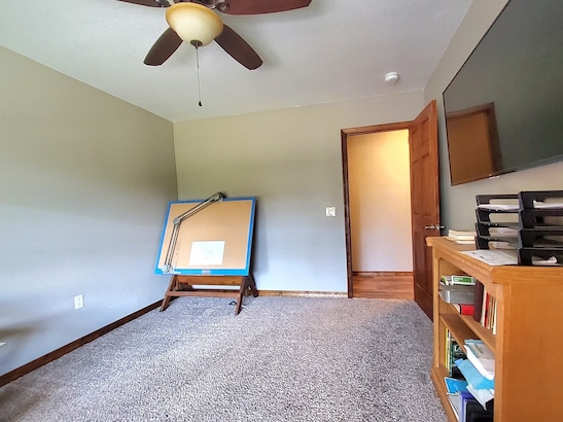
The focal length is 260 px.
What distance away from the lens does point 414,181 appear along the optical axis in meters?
2.73

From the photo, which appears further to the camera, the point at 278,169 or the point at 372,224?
the point at 372,224

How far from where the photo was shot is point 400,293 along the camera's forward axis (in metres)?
3.13

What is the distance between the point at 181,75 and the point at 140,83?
1.53 ft

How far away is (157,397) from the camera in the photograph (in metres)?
1.60

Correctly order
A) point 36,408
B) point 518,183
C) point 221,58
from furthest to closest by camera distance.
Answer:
1. point 221,58
2. point 36,408
3. point 518,183

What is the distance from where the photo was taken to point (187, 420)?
141 centimetres

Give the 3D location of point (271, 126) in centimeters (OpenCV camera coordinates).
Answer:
(-12, -107, 329)

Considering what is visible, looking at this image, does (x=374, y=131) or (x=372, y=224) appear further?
(x=372, y=224)

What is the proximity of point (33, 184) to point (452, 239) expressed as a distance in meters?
3.02

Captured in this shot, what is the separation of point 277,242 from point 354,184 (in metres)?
1.73

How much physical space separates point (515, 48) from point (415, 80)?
1768mm

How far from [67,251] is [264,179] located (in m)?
2.05

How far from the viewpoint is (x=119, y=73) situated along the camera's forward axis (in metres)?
2.38

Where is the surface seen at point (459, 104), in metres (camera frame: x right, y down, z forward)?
(1.07, -0.64, 1.51)

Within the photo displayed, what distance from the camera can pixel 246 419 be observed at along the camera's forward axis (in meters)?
1.37

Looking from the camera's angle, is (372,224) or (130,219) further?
(372,224)

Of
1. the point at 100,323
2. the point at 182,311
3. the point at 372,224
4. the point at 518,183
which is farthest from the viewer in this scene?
the point at 372,224

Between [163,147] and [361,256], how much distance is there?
3.33m

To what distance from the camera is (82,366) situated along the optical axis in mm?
2018

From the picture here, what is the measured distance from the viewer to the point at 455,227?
6.58ft

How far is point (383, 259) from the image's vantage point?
409 cm

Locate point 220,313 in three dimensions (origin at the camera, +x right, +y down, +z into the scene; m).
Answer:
(-0.65, 1.12, 2.87)
